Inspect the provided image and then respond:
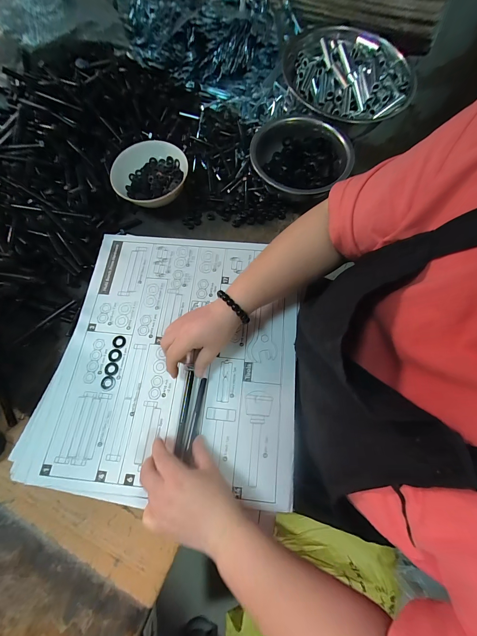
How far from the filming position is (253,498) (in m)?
0.32

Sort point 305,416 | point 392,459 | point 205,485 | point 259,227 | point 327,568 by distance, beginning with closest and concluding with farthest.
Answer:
point 392,459
point 205,485
point 305,416
point 259,227
point 327,568

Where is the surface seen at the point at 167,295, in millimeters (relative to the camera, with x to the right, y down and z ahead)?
(-114, -36, 422)

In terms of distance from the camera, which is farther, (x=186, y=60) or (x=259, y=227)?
(x=186, y=60)

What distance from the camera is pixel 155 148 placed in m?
0.50

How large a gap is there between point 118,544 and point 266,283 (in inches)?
14.94

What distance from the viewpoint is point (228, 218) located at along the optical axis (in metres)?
0.50

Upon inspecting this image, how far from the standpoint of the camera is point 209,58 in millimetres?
617

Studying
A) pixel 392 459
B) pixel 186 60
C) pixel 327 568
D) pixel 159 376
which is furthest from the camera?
pixel 327 568

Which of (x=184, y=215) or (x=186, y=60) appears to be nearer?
(x=184, y=215)

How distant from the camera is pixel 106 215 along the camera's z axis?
495 mm

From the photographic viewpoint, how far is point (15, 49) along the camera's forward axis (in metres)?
0.44

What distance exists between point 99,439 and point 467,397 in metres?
0.39

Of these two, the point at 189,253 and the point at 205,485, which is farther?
the point at 189,253

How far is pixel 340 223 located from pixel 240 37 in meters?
0.69

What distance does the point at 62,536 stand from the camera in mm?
335

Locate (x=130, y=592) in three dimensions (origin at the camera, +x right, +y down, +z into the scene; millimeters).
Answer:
(-129, 327, 313)

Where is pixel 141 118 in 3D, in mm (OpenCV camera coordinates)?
(-186, -382, 502)

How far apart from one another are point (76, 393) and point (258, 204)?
1.426 ft

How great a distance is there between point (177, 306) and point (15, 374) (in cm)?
27.0

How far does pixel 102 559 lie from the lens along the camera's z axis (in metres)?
0.33

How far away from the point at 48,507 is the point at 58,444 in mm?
82

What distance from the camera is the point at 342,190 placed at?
0.32m
